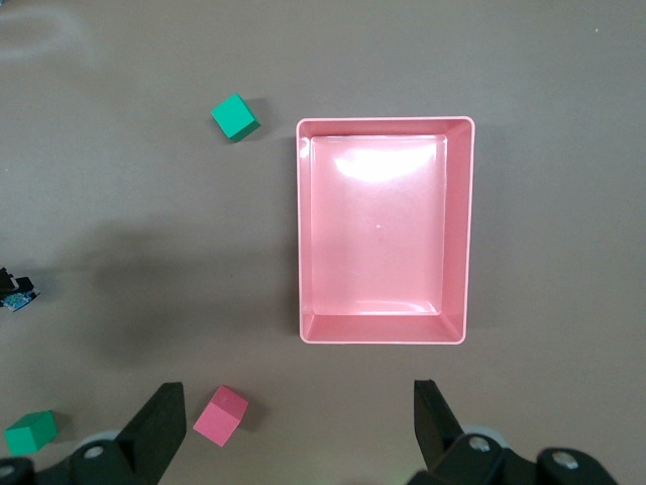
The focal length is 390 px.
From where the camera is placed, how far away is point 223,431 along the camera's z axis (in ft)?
2.15

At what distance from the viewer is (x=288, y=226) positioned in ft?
2.16

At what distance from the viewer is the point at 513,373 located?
0.67 metres

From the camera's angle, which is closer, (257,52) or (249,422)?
(257,52)

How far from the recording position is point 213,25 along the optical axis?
2.019 ft

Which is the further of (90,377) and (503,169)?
(90,377)

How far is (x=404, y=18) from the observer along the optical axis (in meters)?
0.60

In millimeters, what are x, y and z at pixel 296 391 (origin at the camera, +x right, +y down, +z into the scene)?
(-53, 265, 702)

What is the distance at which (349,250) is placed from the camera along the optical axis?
0.66 m

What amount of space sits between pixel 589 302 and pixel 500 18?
479mm

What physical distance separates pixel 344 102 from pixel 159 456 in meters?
0.58

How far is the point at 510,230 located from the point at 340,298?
30.2cm

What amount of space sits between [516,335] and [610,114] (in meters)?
0.38

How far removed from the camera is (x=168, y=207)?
66.4cm

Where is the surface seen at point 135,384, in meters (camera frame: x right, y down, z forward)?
(-0.351, 0.260, 0.718)

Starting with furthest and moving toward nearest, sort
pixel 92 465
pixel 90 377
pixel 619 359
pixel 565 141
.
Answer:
pixel 90 377, pixel 619 359, pixel 565 141, pixel 92 465

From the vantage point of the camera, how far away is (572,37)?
589mm

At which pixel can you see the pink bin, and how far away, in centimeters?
(458, 231), 58.6 centimeters
